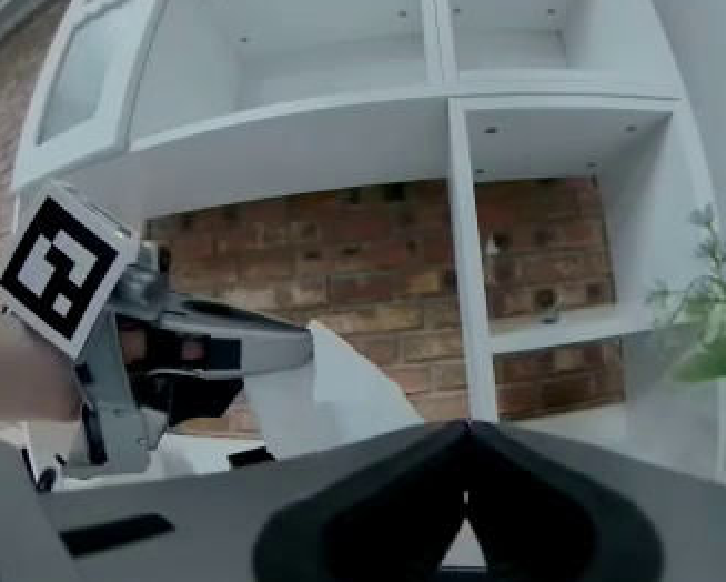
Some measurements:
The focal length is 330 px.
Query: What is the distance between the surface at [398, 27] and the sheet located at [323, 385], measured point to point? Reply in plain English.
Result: That's roughly 65 cm.
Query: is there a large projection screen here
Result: no
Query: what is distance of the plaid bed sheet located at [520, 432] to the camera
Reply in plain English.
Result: I don't see the plaid bed sheet anywhere in the frame.
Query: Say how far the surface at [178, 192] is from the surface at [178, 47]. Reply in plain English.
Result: Looks like 23 cm.
